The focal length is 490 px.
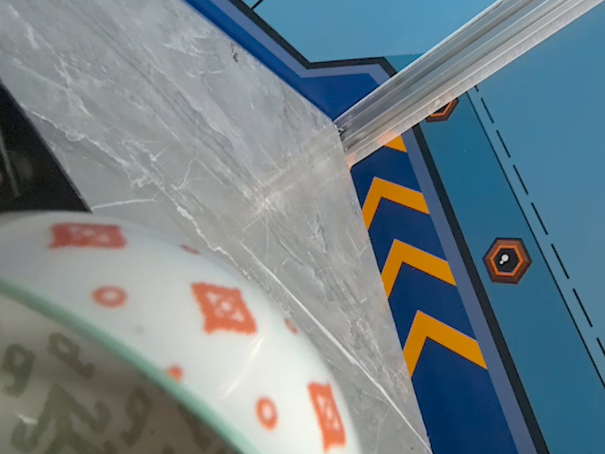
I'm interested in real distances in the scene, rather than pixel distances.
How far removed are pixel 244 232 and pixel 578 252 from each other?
0.309 m

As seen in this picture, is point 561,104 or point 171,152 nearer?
point 171,152

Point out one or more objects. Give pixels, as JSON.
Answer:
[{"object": "pale green bowl", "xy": [18, 444]}]

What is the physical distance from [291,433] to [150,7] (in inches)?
13.80

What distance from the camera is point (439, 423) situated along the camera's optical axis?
1.538 feet

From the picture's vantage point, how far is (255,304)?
0.080m

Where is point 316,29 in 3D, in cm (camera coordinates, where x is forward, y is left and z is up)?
(49.8, -1.7, 18.7)

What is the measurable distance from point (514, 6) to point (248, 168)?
0.344 metres

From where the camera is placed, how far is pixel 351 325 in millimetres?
382

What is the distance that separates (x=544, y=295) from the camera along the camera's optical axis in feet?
1.431

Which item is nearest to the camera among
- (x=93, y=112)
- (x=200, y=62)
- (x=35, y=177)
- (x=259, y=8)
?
(x=35, y=177)

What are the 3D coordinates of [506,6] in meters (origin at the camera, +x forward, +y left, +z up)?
(0.500, -0.219, 0.221)

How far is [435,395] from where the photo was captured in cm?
47.8

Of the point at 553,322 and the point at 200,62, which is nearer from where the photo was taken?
the point at 200,62

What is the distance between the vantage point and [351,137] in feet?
1.967

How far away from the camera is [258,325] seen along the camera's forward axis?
0.076 metres

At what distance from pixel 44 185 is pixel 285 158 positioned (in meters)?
0.281

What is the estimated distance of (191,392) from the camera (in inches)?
2.43
